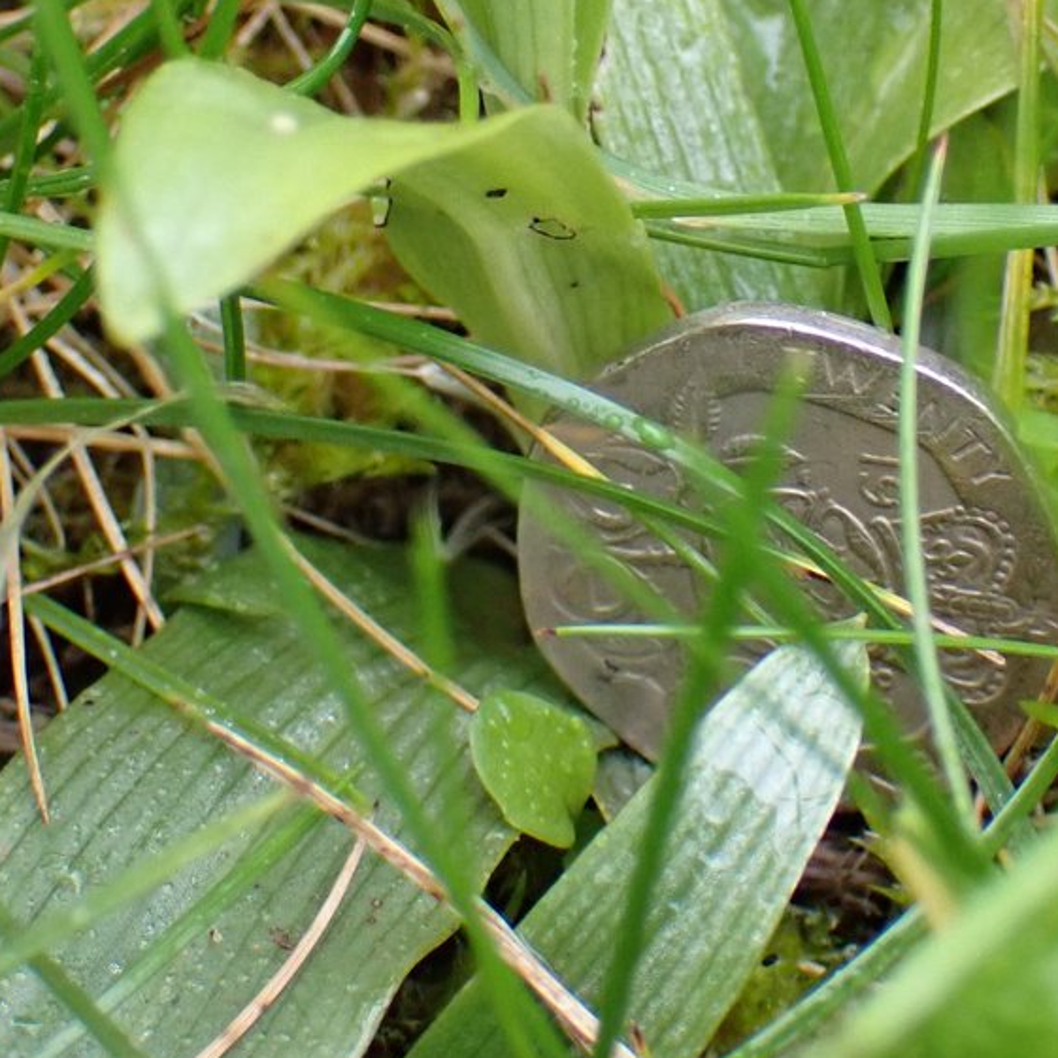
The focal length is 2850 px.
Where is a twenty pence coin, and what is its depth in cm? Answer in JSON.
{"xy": [817, 491], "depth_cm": 11.9}
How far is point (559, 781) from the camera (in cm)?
11.9
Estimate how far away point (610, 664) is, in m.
0.122
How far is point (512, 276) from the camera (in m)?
0.120
